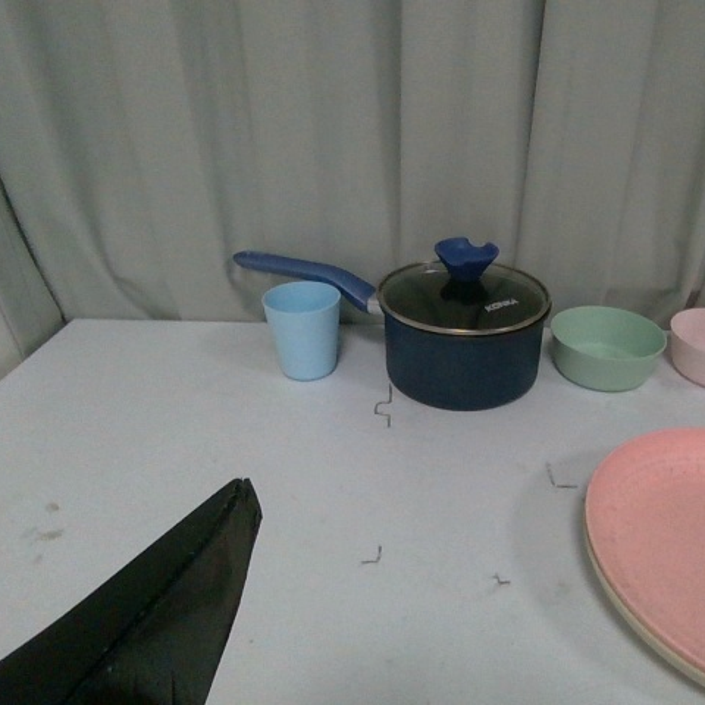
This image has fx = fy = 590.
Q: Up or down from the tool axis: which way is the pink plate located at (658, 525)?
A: down
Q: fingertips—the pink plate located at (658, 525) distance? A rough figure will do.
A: ~37 centimetres
